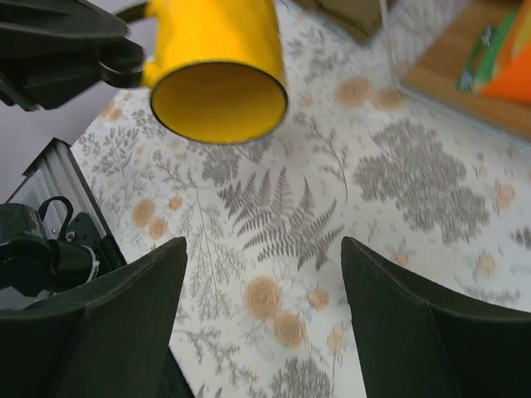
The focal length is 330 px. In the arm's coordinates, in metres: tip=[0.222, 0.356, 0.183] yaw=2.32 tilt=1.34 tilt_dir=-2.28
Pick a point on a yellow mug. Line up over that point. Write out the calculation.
Yellow mug: at (214, 76)
Spot straight below the gripper: (346, 298)
Offset right in the image ≈ -0.044 m
Offset up in the image ≈ 0.132 m
Image right, in the arm's axes = (cos(yaw), sin(yaw)) = (cos(2.32), sin(2.32)) = (-0.681, 0.732)
Image up, in the arm's axes = (-sin(yaw), cos(yaw)) = (-0.732, -0.681)
Move = offset right × image right + offset up × image up = -0.044 × (-0.681, 0.732) + 0.132 × (-0.732, -0.681) = (-0.067, -0.122) m
Target = tip + move = (0.222, 0.356) + (-0.067, -0.122) = (0.155, 0.234) m
Length of the move = √((-0.067)² + (-0.122)²) = 0.139 m
Lined up to begin with (within 0.02 m)? 0.139 ≥ 0.02, so no
